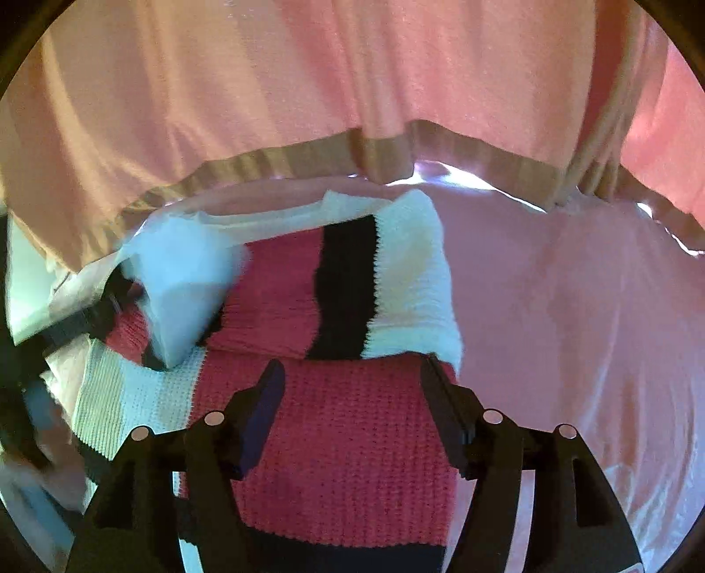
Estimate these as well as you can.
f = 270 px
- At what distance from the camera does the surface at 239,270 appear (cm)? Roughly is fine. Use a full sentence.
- The z-distance from the camera to the surface at 239,270 is 26 cm.
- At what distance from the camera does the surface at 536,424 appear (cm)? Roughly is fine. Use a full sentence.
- The z-distance from the camera to the surface at 536,424 is 16 cm.
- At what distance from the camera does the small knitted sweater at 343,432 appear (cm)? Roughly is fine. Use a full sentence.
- The z-distance from the camera to the small knitted sweater at 343,432 is 17 cm.
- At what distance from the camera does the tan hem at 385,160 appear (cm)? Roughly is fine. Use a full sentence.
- The z-distance from the camera to the tan hem at 385,160 is 31 cm.
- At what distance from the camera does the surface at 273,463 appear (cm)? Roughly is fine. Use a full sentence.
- The z-distance from the camera to the surface at 273,463 is 16 cm.
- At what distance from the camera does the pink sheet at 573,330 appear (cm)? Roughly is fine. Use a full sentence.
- The z-distance from the camera to the pink sheet at 573,330 is 20 cm.
